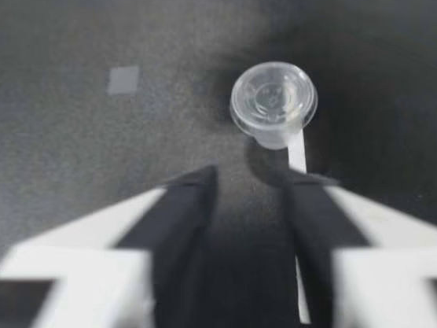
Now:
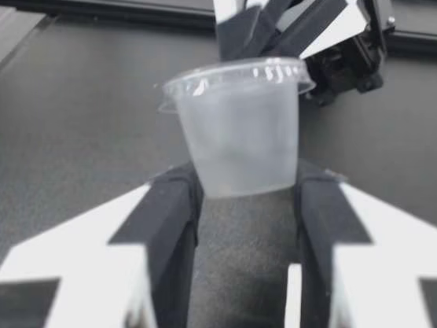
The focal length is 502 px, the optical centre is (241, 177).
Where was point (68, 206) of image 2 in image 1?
[23, 68]
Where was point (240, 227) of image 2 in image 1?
[219, 46]
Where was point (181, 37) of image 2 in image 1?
out of view
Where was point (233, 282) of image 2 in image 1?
[222, 111]
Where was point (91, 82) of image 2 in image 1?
out of view
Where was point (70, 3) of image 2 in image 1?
out of view
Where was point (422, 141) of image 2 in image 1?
out of view
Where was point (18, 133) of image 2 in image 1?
out of view
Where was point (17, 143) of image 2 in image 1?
out of view
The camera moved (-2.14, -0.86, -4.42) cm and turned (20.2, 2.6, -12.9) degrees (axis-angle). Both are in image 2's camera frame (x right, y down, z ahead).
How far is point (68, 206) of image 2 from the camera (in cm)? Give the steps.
In image 1: (23, 68)
Lens distortion: small
Corrected for the turn = (23, 68) rotated by (-20.2, -2.6, 12.9) degrees = (12, 197)
Disparity in x = 12 - 68 = -56 px
Pixels from centre = 12 - 241 = -229 px
Depth = (focal length * move right - pixels from centre * move ahead) / disparity = (502 * (-2.14) - (-229) * (-4.42)) / (-56) = (-1074.28 - 1012.18) / (-56) = -2086.46 / (-56) = 37.3 cm
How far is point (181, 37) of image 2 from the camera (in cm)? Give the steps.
In image 1: out of view, so can't triangulate
Depth by eye ~ 59.2 cm
